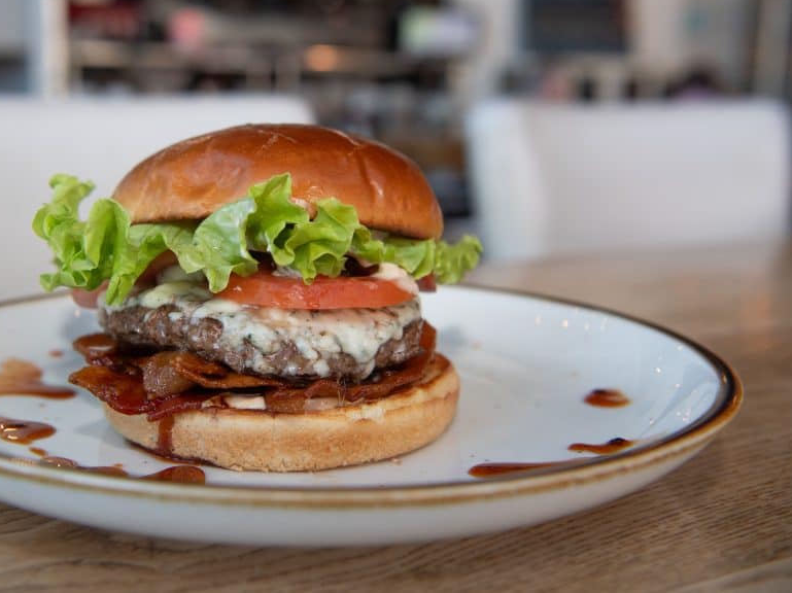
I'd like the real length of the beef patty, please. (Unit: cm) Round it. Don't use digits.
ten centimetres
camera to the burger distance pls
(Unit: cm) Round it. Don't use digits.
forty centimetres
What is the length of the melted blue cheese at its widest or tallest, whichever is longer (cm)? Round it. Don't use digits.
nine centimetres
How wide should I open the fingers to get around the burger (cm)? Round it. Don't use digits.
thirteen centimetres
